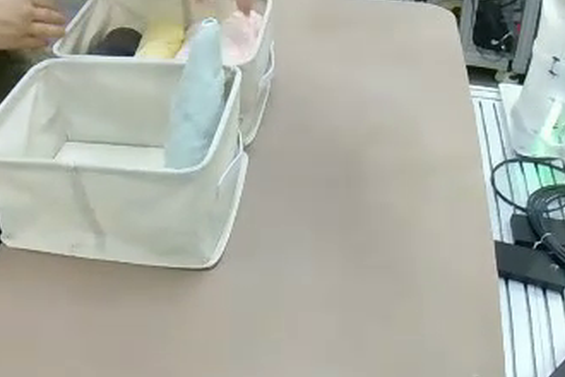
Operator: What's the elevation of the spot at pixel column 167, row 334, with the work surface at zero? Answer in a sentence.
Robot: Measured up from the work surface, the spot at pixel column 167, row 334 is at 0.0 centimetres.
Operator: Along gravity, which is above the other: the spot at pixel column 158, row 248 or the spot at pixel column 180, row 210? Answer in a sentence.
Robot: Of the spot at pixel column 158, row 248 and the spot at pixel column 180, row 210, the spot at pixel column 180, row 210 is higher.
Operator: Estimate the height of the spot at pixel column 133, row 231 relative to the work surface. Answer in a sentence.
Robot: The spot at pixel column 133, row 231 is 5.1 centimetres above the work surface.
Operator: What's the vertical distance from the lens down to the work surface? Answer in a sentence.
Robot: The camera is 52.6 centimetres above the work surface.
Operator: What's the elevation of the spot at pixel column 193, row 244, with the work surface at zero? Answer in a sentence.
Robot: The spot at pixel column 193, row 244 is 4.0 centimetres above the work surface.
